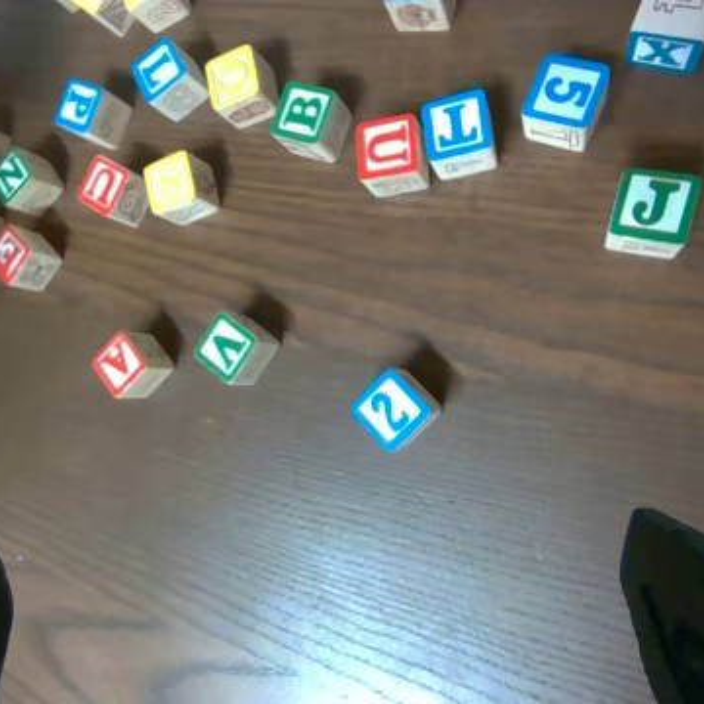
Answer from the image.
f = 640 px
If the yellow block near (233, 67) were moved to the other side of the green-lettered block near (660, 194), which way would it travel in the picture, left or right?
[A] right
[B] left
=> [A]
Seen from the reverse side of a transparent slide of this photo, which side of the yellow block near (233, 67) is the green-lettered block near (660, 194) on: left or right?
[A] left
[B] right
=> [A]
